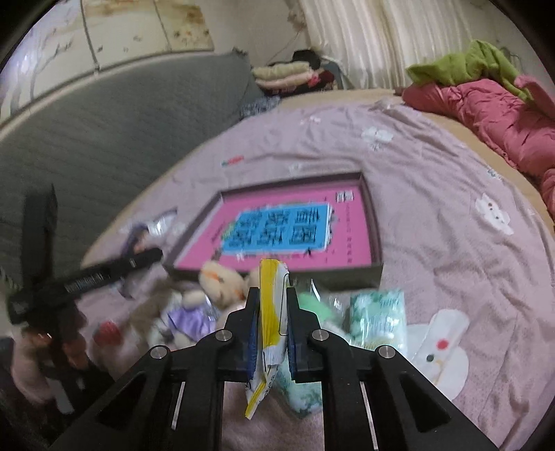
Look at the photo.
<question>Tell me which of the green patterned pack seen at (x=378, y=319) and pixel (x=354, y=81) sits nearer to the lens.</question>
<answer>green patterned pack seen at (x=378, y=319)</answer>
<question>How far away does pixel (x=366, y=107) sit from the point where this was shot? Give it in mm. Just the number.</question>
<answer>749</answer>
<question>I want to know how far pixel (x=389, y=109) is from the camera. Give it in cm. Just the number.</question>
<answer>60.0</answer>
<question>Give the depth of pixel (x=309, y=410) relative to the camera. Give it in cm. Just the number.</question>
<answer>11.8</answer>
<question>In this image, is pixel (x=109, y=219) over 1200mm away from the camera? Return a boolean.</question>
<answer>false</answer>
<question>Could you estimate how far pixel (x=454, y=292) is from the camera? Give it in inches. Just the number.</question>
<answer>6.7</answer>
